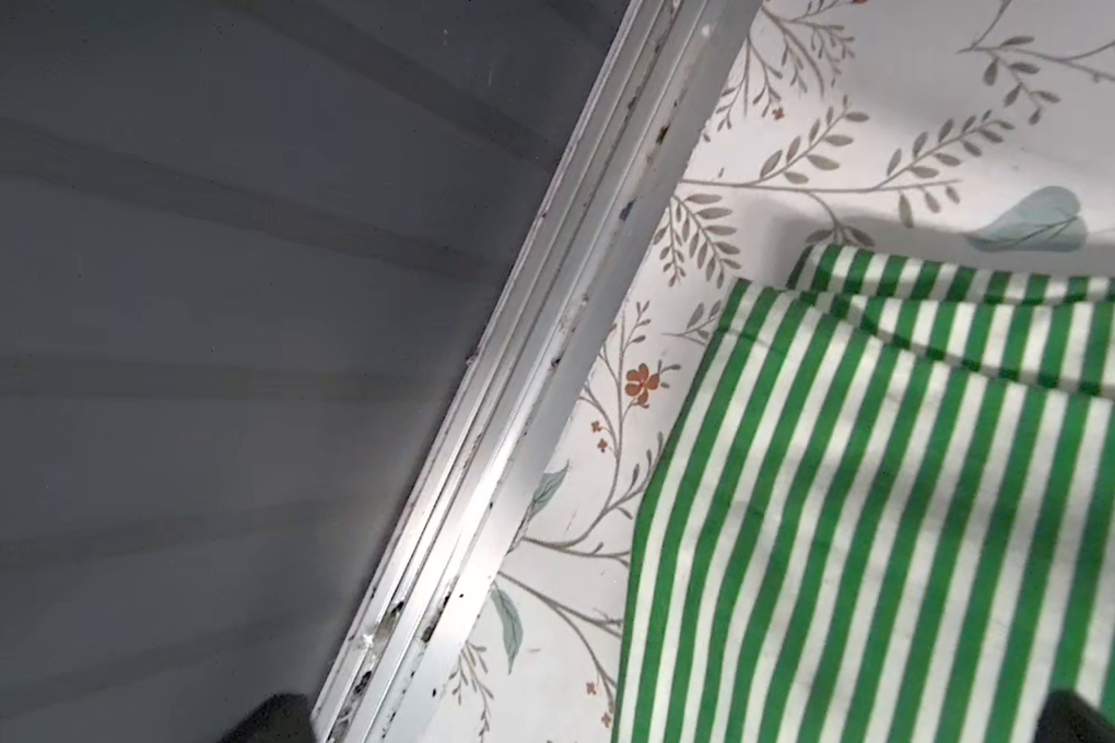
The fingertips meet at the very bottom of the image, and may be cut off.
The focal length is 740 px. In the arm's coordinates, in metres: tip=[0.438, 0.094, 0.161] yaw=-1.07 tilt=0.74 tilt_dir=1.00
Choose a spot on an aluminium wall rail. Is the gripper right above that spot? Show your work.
Aluminium wall rail: at (586, 333)
Going straight down, the gripper lands at: (824, 593)
Gap right in the image ≈ -0.098 m
Gap up in the image ≈ 0.074 m
Image right, in the arm's axes = (cos(yaw), sin(yaw)) = (cos(-1.07), sin(-1.07)) = (0.480, -0.877)
Image up, in the arm's axes = (-sin(yaw), cos(yaw)) = (0.877, 0.480)
Move = gap right · image right + gap up · image up = -0.098 · (0.480, -0.877) + 0.074 · (0.877, 0.480) = (0.018, 0.121) m
Target = tip + move = (0.438, 0.094) + (0.018, 0.121) = (0.456, 0.215) m
Distance to move = √(0.018² + 0.121²) = 0.122 m
Lined up (within 0.02 m)? 0.122 ≥ 0.02, so no
